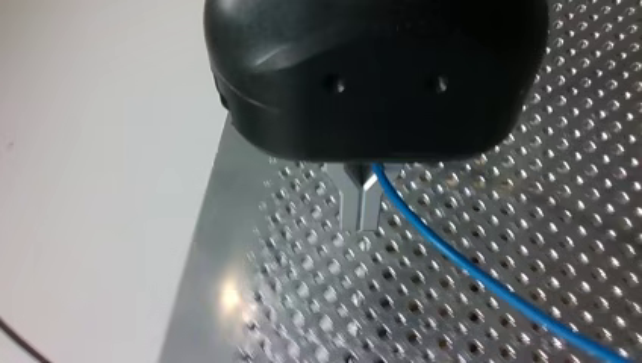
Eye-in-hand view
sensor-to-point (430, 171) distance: 35.8 cm.
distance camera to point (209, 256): 34.8 cm.
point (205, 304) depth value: 33.3 cm.
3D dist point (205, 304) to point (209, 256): 3.6 cm.
